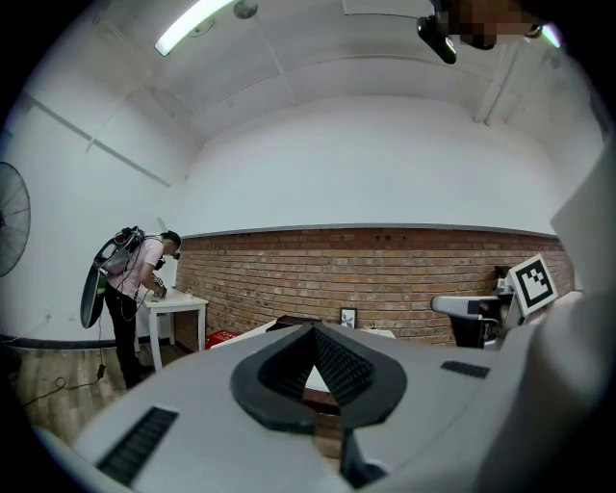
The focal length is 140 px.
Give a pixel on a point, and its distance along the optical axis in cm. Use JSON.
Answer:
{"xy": [313, 331], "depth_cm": 10.1}

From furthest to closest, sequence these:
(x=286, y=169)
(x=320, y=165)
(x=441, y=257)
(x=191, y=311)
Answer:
(x=191, y=311) → (x=286, y=169) → (x=320, y=165) → (x=441, y=257)

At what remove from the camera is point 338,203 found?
37.10 inches

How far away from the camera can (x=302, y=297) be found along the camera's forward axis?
101.1cm

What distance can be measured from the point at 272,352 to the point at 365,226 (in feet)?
3.114

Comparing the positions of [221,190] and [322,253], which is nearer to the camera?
[322,253]

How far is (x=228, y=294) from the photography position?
1.192 m

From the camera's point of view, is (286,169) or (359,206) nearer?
(359,206)

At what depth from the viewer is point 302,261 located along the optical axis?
107.3cm

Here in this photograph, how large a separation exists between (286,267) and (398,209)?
88.8 cm

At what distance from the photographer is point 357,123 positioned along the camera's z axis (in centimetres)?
106.0

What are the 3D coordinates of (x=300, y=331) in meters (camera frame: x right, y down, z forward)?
(-0.007, 0.061, 0.097)

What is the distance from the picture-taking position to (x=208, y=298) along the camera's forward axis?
4.103 ft

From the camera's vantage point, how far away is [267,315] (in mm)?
1050

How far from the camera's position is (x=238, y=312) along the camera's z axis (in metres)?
1.125

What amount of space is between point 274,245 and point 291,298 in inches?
17.49

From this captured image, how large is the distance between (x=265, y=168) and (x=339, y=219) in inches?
34.53

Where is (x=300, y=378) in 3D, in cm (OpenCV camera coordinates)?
(-0.7, 9.3, 8.2)
